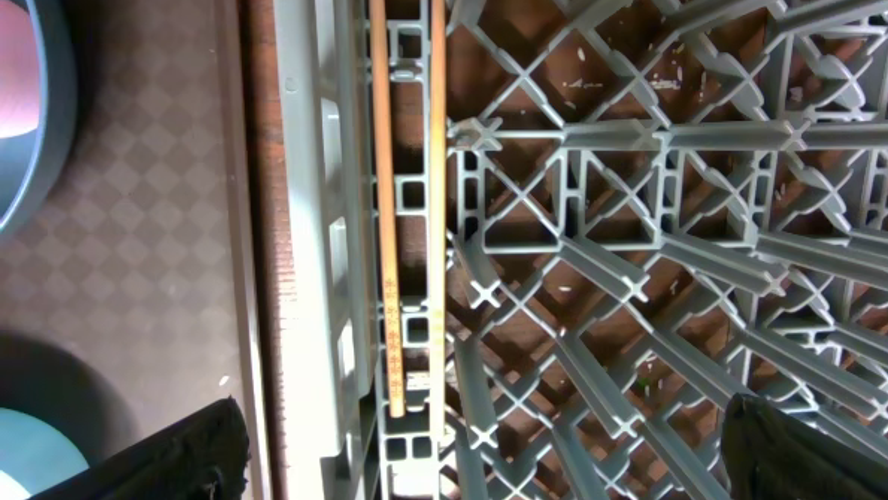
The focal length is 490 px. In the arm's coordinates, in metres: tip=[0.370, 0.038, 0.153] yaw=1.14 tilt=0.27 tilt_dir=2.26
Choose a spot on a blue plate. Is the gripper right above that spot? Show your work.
Blue plate: at (35, 152)
Spot straight below the gripper: (439, 281)
Gap right in the image ≈ -0.148 m
Gap up in the image ≈ 0.057 m
Image right, in the arm's axes = (cos(yaw), sin(yaw)) = (cos(1.14), sin(1.14)) = (0.418, 0.909)
Image up, in the arm's axes = (-sin(yaw), cos(yaw)) = (-0.909, 0.418)
Move = gap right × image right + gap up × image up = -0.148 × (0.418, 0.909) + 0.057 × (-0.909, 0.418) = (-0.114, -0.111) m
Target = tip + move = (0.370, 0.038) + (-0.114, -0.111) = (0.256, -0.073) m
Length of the move = √((-0.114)² + (-0.111)²) = 0.159 m
Lined up (within 0.02 m)? 0.159 ≥ 0.02, so no
